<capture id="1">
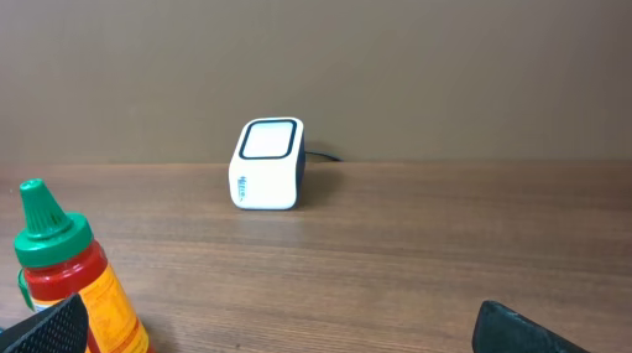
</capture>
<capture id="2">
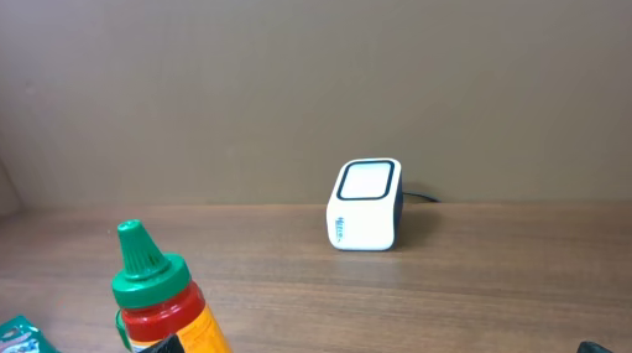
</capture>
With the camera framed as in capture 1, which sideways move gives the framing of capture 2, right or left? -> left
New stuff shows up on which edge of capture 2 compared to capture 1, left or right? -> left
